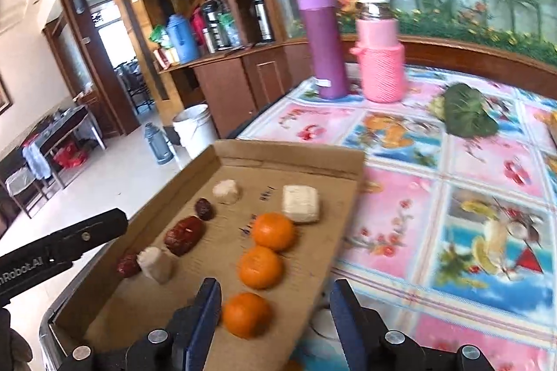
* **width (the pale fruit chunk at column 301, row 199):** 31 mm
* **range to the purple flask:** 328 mm
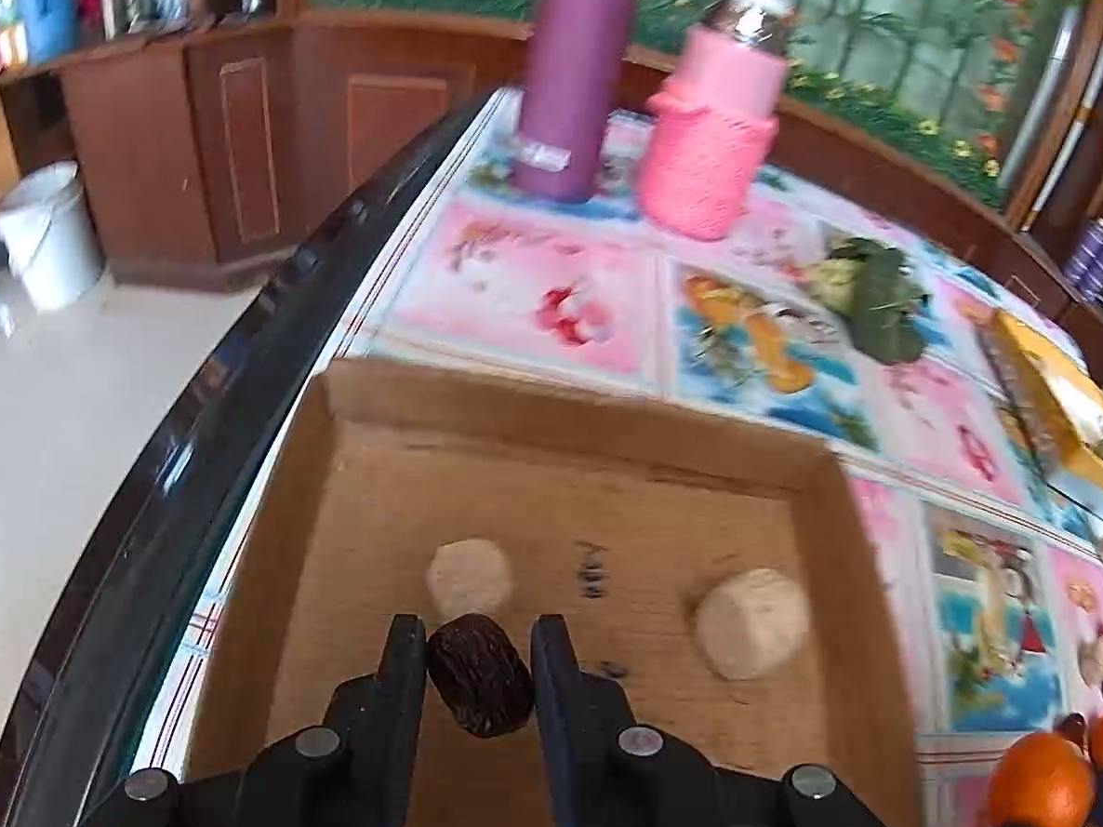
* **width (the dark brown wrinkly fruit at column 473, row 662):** 19 mm
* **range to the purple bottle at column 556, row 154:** 330 mm
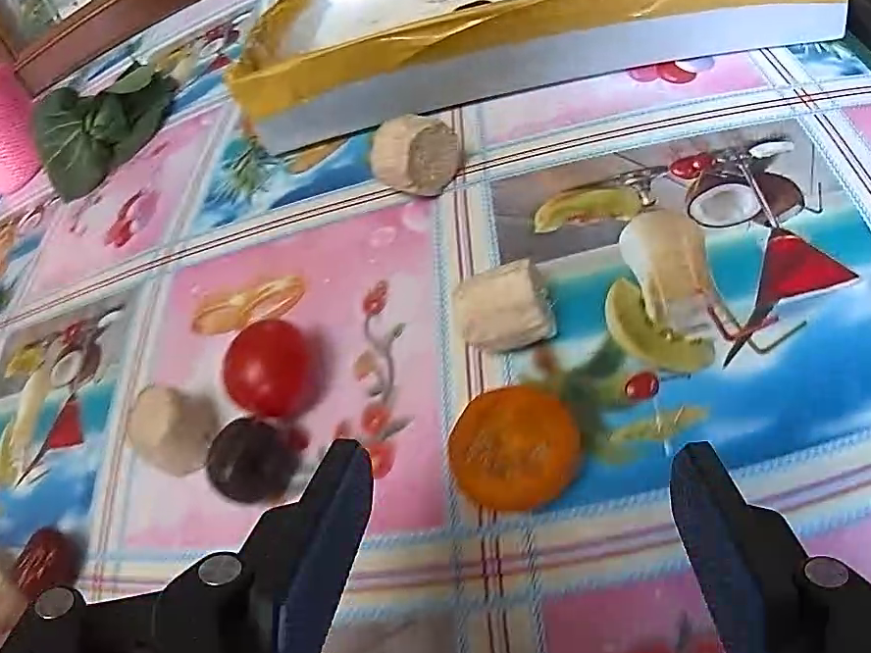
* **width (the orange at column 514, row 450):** 31 mm
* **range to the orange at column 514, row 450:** 131 mm
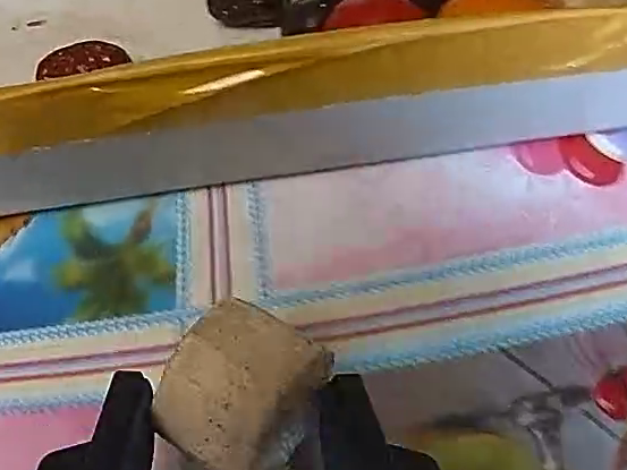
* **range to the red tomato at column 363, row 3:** 177 mm
